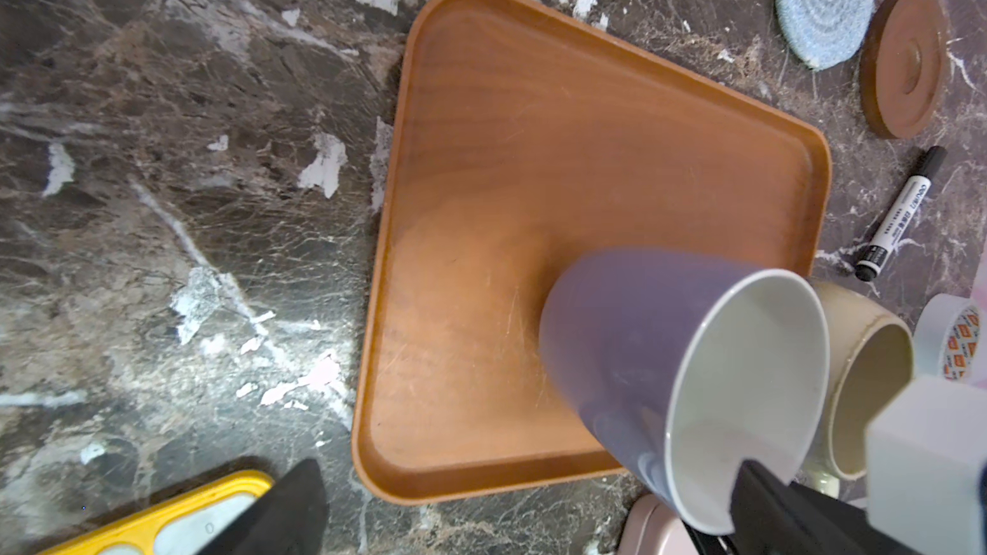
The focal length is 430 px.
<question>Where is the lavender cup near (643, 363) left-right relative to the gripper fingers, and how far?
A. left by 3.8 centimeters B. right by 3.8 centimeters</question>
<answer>B</answer>
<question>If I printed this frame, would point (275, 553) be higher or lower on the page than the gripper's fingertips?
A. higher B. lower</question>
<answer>B</answer>
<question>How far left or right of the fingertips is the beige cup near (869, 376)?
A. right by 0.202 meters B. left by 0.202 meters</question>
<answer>A</answer>
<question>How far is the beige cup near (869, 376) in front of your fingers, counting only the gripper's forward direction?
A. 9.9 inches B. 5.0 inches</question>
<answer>B</answer>
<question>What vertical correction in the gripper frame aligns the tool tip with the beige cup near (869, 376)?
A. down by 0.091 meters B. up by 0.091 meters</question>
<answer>A</answer>
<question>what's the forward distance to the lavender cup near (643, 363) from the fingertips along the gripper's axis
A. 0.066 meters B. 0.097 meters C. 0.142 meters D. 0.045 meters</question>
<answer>D</answer>
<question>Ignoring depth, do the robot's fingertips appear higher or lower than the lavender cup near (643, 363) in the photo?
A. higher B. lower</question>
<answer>B</answer>
